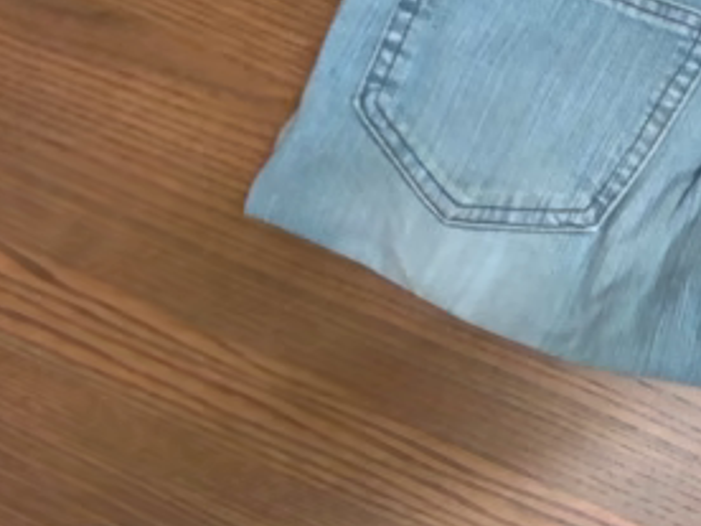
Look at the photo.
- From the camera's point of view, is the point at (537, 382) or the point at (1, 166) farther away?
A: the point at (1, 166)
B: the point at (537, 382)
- A: the point at (1, 166)
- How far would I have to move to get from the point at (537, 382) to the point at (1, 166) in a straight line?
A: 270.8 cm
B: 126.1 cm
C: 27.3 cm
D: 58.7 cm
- C: 27.3 cm
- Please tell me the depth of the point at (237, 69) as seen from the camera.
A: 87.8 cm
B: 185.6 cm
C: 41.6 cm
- C: 41.6 cm
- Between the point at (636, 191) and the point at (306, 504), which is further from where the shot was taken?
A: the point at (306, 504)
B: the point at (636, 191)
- A: the point at (306, 504)
